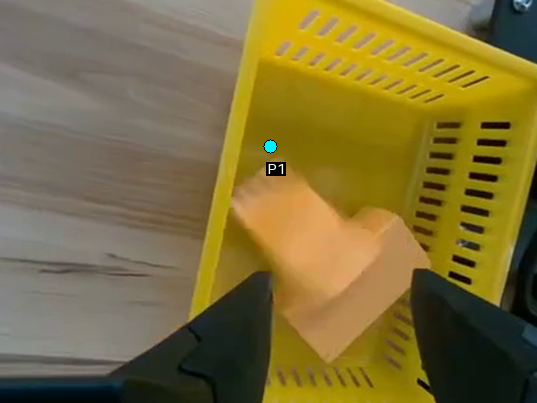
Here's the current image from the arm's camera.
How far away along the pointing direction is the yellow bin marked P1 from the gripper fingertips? 8.7 cm
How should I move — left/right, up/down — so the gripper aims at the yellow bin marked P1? 2.6 cm to the left; 1.8 cm up
